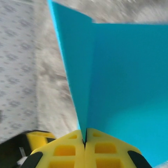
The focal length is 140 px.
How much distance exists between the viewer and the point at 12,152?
0.756 ft

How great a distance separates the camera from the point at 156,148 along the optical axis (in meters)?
0.124

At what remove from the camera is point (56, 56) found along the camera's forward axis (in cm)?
41.4

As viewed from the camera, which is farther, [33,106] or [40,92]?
[33,106]

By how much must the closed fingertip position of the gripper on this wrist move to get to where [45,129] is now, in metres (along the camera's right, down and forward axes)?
(-0.161, 0.155, 0.475)

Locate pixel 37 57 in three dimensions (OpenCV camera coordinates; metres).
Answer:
(-0.211, -0.119, 0.614)

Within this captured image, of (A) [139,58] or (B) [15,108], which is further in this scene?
(B) [15,108]

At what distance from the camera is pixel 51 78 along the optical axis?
0.465 m

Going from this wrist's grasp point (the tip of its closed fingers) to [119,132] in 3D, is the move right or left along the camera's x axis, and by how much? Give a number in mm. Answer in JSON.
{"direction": "right", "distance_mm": 30}

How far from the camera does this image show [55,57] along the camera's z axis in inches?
16.55

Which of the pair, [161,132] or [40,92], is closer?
[161,132]

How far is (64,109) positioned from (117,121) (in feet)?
0.934

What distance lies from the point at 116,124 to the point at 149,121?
0.030 meters

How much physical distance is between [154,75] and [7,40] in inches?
26.58

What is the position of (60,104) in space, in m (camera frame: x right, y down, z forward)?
(-0.070, 0.062, 0.406)

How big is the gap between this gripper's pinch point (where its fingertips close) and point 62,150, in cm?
2.4

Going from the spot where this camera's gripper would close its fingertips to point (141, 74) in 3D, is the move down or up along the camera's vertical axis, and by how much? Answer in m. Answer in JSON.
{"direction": "up", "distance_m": 0.043}

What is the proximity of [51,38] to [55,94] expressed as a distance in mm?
180

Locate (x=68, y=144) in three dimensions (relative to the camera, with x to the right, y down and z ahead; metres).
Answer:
(-0.008, 0.032, 0.071)

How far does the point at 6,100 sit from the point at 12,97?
0.030 meters

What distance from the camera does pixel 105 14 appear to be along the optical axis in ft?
0.715

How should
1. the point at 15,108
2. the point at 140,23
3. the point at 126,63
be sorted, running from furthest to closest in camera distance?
the point at 15,108 → the point at 140,23 → the point at 126,63

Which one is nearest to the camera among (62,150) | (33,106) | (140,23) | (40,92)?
(62,150)

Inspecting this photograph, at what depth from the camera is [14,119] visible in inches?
25.74

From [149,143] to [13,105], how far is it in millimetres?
659

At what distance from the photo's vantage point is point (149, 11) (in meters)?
0.155

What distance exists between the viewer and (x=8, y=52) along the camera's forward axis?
62.1 centimetres
